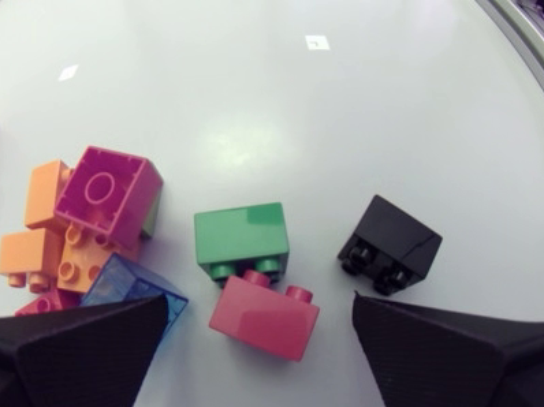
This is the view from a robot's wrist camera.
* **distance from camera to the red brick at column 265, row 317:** 0.094 m
